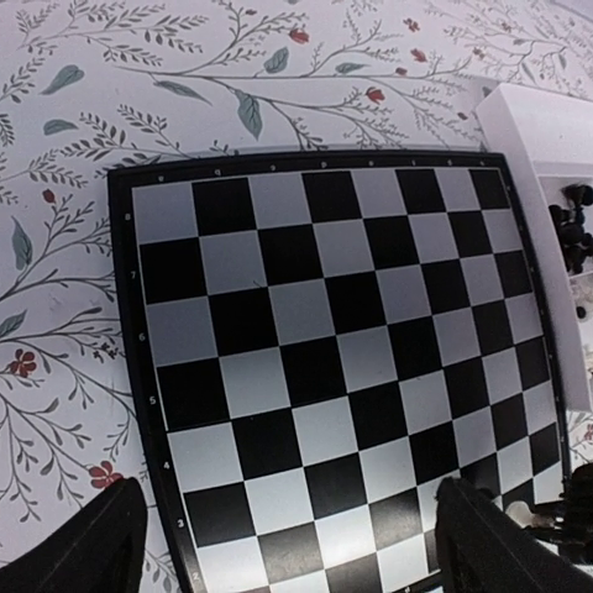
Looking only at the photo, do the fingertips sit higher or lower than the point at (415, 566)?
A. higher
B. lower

A. higher

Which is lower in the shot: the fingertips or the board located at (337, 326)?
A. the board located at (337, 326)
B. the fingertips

B. the fingertips

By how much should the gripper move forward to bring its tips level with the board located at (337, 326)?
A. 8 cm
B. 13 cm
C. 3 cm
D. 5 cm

B. 13 cm

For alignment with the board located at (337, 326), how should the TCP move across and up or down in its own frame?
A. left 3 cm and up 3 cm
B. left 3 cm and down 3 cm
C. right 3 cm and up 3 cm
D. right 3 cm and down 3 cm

D. right 3 cm and down 3 cm

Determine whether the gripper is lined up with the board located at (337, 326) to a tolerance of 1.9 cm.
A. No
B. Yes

A. No

